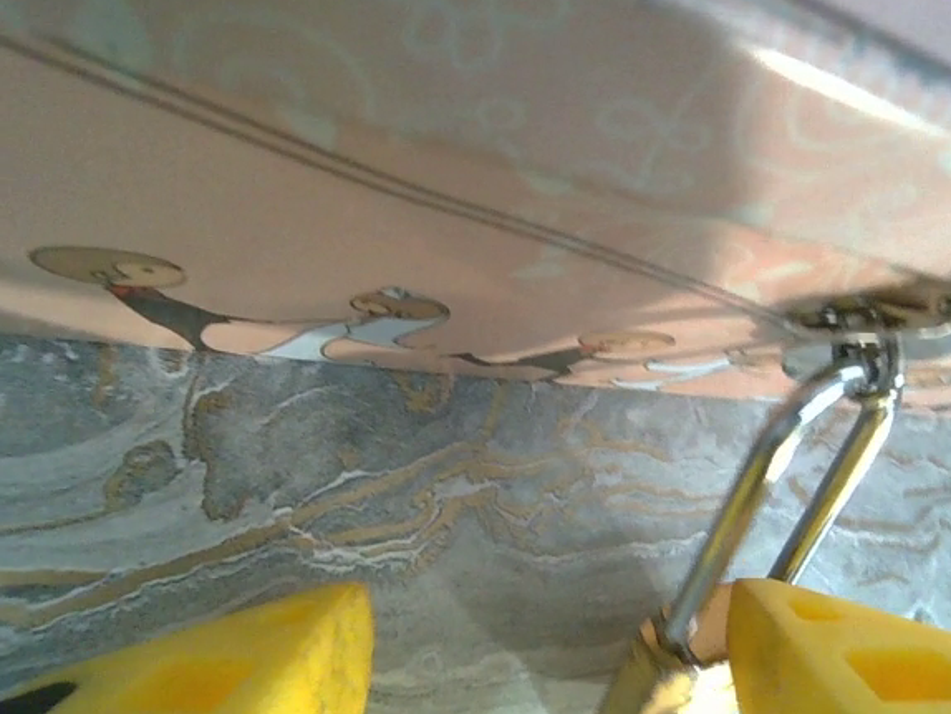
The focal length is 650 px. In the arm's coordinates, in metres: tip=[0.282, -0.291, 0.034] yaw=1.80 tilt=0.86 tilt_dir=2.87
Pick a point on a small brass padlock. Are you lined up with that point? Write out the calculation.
Small brass padlock: at (671, 694)
Going straight down, the gripper lands at: (499, 611)
Offset right in the picture ≈ 0.019 m
Offset up in the picture ≈ -0.011 m
Picture right, in the arm's axes = (cos(yaw), sin(yaw)) = (cos(1.80), sin(1.80)) = (-0.227, 0.974)
Picture up, in the arm's axes = (-sin(yaw), cos(yaw)) = (-0.974, -0.227)
Move = offset right · picture right + offset up · picture up = 0.019 · (-0.227, 0.974) + (-0.011) · (-0.974, -0.227) = (0.006, 0.021) m
New position = tip + move = (0.282, -0.291) + (0.006, 0.021) = (0.288, -0.270) m
Distance to move = √(0.006² + 0.021²) = 0.022 m
Lined up (within 0.02 m)? 0.022 ≥ 0.02, so no
